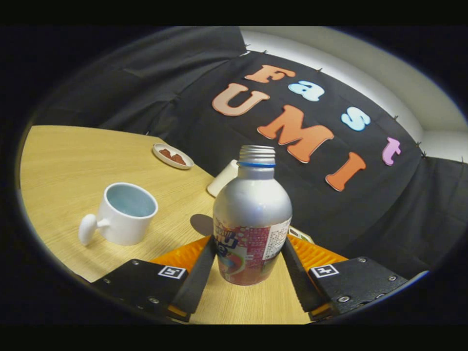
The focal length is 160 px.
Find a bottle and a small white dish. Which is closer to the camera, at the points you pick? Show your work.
Bottle: pixel (251, 204), depth: about 10.8 cm
Small white dish: pixel (156, 147), depth: about 62.5 cm
Comparison: 10.8 < 62.5
Closer: bottle
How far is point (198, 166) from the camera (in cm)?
88.3
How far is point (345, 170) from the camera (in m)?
0.770
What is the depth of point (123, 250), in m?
0.146
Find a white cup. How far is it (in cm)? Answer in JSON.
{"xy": [128, 208], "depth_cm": 20.1}
